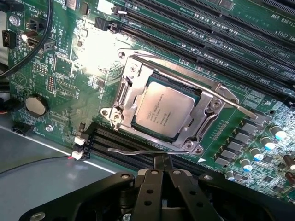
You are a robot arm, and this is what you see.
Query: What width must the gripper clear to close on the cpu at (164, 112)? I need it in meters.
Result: Just about 0.037 m.
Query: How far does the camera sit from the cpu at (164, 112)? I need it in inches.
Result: I'd estimate 5.8 in.
